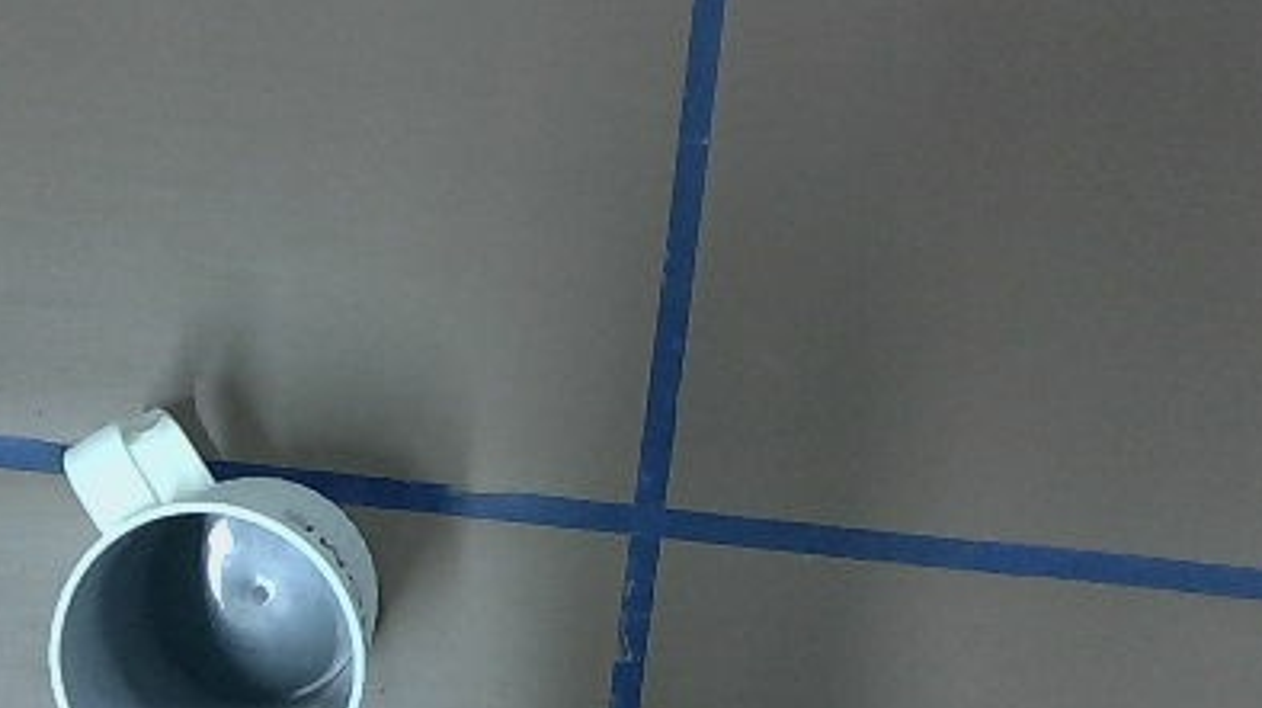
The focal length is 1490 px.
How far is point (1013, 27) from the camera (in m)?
0.461
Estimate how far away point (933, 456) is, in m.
0.473
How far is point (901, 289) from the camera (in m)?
0.469
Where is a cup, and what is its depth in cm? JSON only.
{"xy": [219, 610], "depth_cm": 48.0}
